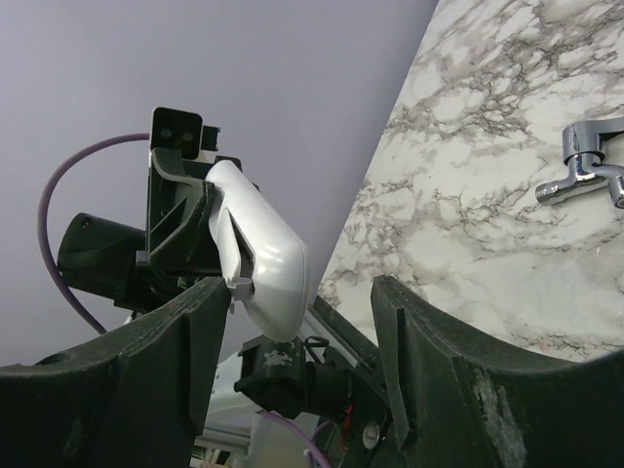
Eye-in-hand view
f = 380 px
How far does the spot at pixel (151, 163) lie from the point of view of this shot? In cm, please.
Maybe 29.1 centimeters.
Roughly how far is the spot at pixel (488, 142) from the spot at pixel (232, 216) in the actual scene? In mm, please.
It's about 369 millimeters.
